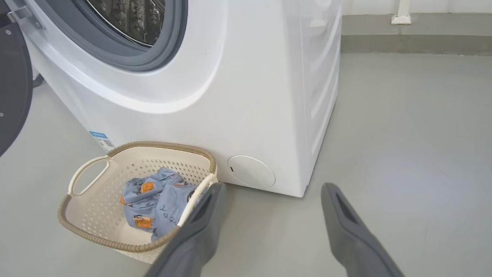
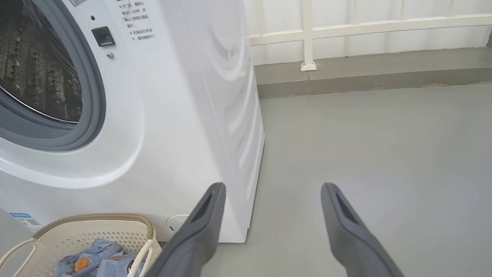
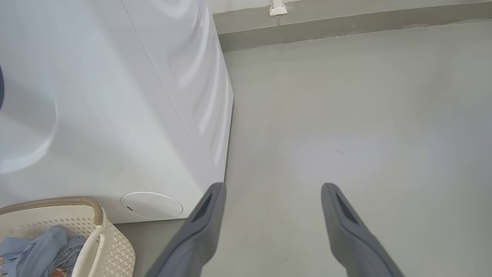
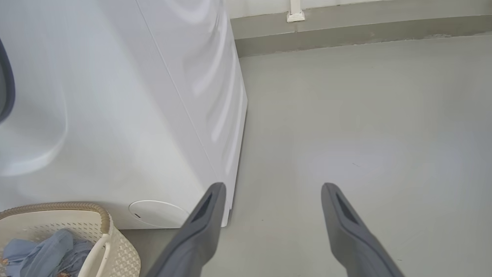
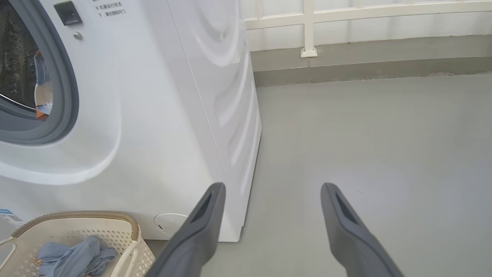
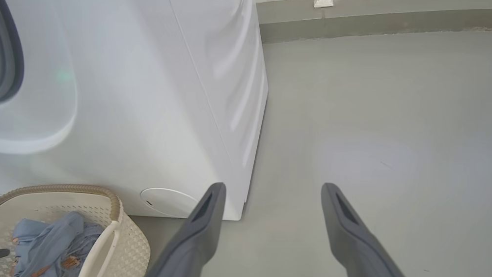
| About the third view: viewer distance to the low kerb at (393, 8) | 831 mm |
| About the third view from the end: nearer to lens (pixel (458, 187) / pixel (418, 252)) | Pixel (418, 252) |
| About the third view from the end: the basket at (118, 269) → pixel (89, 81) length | 283 mm |
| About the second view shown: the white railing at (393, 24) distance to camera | 909 mm |
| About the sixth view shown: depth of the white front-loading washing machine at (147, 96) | 239 mm |
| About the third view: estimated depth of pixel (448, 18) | 807 mm |
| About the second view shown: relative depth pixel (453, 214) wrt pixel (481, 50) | -493 mm |
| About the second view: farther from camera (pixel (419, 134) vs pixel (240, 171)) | Pixel (419, 134) |
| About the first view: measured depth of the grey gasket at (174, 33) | 351 mm |
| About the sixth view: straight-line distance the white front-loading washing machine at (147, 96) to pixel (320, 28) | 763 mm |
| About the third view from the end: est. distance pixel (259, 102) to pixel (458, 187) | 520 mm |
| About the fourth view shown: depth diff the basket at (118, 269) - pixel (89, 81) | 124 mm |
